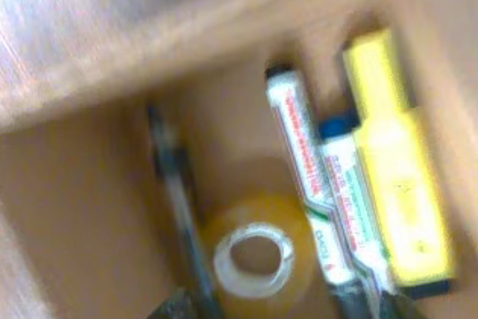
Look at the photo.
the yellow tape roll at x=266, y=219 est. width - 4.8 cm
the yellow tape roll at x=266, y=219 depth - 22.7 cm
